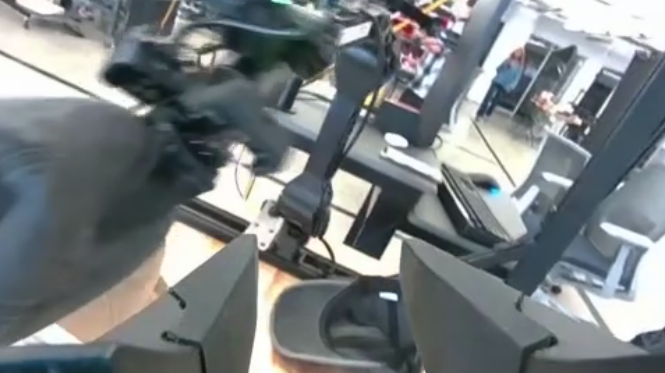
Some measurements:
Operator: Depth to point 282,233, please. Measure in mm. Just the number.
Robot: 749
Operator: Is point 509,362 less than 100 mm from the camera?
Robot: Yep
Operator: Need to know the nearer one: point 286,344 or point 145,319.
Robot: point 145,319
Operator: From where this photo was taken, how far away is point 517,279, in mm? Just the number.
Robot: 645
